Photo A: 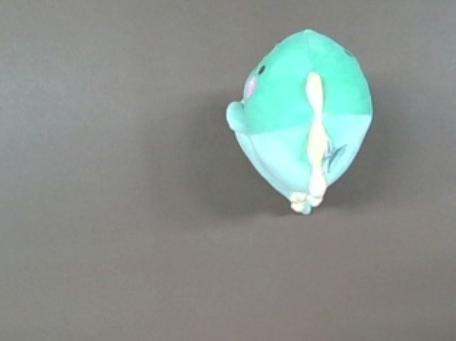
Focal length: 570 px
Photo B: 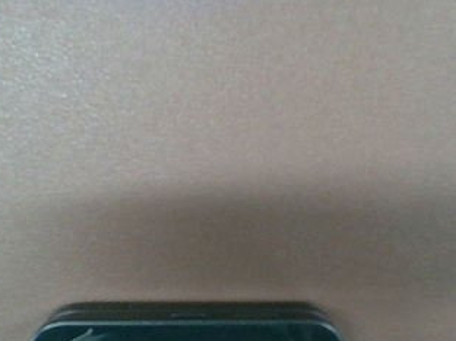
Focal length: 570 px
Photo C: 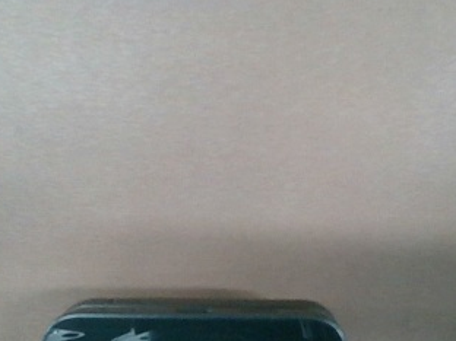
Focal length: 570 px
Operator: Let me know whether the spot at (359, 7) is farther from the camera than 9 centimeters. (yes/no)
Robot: yes
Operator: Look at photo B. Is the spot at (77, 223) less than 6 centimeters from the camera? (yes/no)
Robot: no
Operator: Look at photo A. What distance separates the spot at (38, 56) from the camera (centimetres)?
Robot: approx. 62.1 centimeters
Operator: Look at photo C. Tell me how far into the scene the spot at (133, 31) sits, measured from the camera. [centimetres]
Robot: approx. 16.6 centimeters
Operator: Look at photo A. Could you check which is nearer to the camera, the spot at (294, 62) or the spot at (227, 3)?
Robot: the spot at (294, 62)
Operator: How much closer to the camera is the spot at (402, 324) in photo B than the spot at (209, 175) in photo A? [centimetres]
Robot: 47.5 centimeters
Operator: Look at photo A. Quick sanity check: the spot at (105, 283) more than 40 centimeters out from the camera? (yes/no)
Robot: yes
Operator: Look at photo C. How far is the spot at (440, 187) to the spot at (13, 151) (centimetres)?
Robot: approx. 12.6 centimeters
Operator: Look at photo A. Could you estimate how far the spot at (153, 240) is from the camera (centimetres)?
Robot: approx. 62.0 centimeters
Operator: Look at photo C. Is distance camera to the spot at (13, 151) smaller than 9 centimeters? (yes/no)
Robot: no
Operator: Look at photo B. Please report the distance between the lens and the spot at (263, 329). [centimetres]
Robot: approx. 12.5 centimeters
